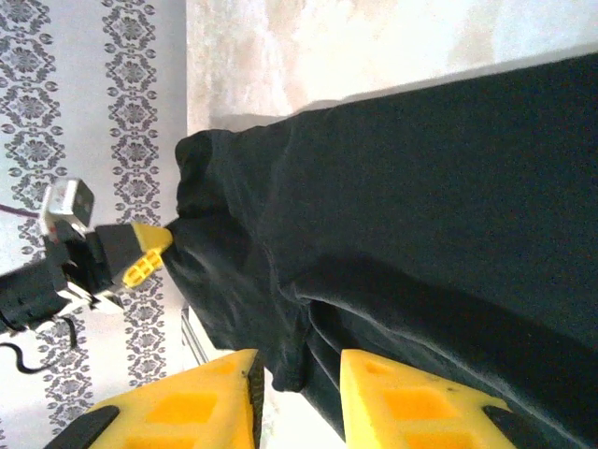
Prompt: Is the gripper's aim off the black t-shirt at (x=420, y=186) by no more than 1 inch? Reply YES or NO.
Response: NO

Prompt: Estimate how much forward motion is left before the fingertips come level with the black t-shirt at (x=420, y=186).
Response: about 4.2 inches

